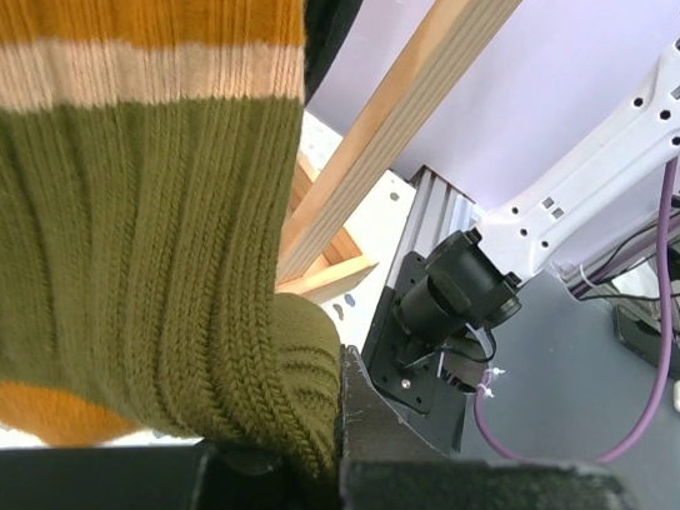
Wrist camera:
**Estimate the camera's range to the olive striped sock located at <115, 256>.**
8.1 centimeters

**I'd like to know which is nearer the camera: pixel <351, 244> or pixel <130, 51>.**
pixel <130, 51>

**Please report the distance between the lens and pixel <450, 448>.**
44.7 centimeters

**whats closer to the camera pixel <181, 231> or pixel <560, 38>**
pixel <181, 231>

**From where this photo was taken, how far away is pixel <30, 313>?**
9.0 centimeters

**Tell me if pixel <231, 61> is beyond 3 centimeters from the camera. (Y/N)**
Y

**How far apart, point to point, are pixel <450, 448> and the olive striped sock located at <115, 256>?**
43.2 centimeters

